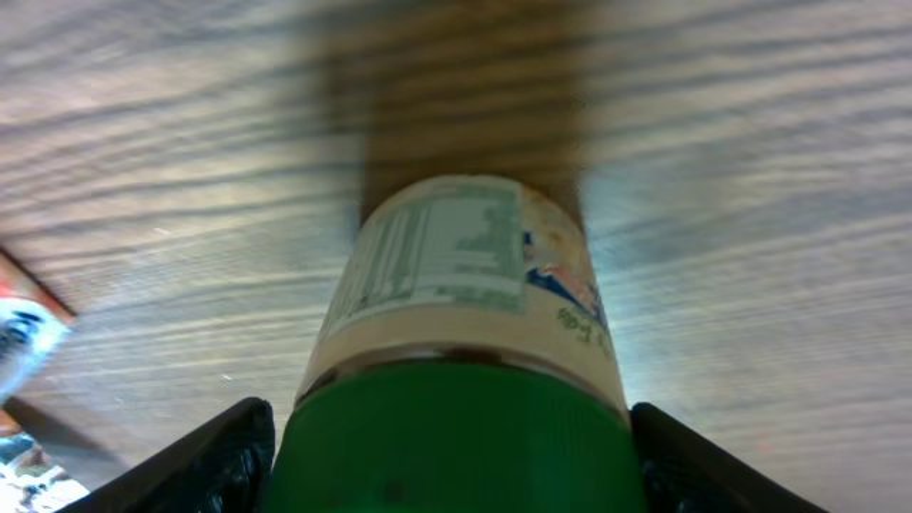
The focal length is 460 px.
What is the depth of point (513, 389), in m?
0.07
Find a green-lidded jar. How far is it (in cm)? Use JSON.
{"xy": [432, 436], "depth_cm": 6.2}
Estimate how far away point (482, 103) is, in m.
0.11
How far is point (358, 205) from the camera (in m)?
0.13
